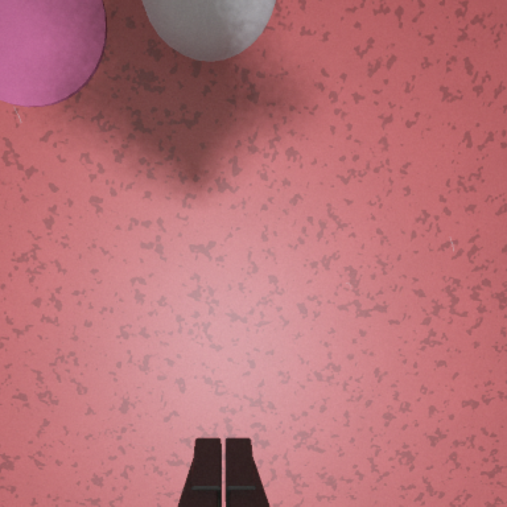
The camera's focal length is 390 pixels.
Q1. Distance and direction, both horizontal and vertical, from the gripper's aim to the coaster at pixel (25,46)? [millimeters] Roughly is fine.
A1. 110 millimeters to the left, then 145 millimeters up

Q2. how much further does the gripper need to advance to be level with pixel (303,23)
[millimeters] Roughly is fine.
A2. about 151 millimeters

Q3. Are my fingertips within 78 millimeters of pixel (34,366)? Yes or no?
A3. no

